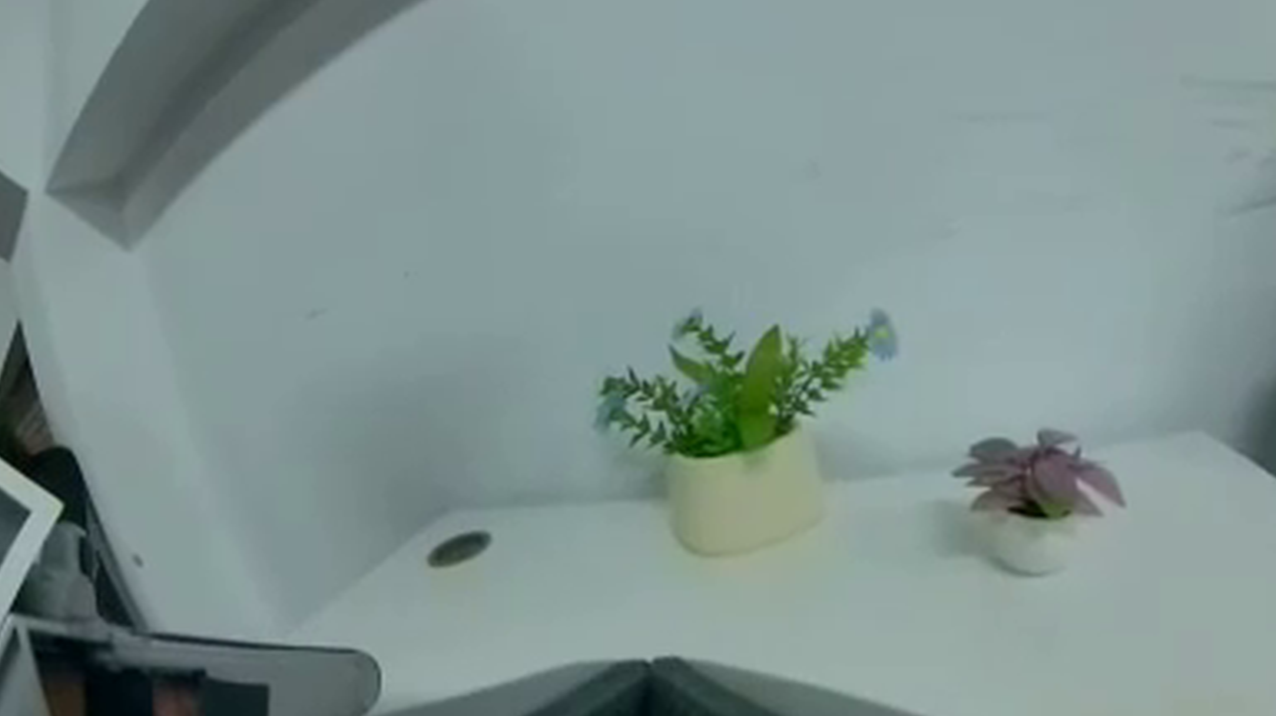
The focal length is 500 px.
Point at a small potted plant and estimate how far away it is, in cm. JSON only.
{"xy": [730, 416], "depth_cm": 36.5}
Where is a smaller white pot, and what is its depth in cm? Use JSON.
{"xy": [1022, 545], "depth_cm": 24.1}
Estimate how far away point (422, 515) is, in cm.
62.1
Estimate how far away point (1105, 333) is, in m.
0.337
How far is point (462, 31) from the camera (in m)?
0.418
